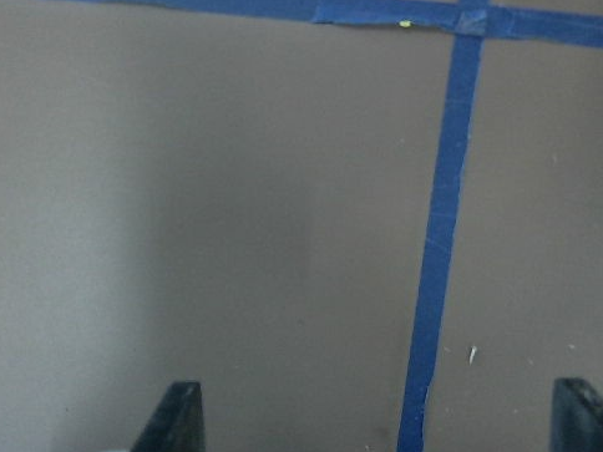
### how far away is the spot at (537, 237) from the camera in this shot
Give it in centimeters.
19.7

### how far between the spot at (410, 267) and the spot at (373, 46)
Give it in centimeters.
7.5

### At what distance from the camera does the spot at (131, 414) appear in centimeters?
21.9

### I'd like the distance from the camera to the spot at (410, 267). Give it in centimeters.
20.2

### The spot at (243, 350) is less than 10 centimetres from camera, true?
Nope

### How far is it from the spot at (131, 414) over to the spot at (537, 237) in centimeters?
16.1

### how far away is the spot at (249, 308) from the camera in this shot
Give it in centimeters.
20.9

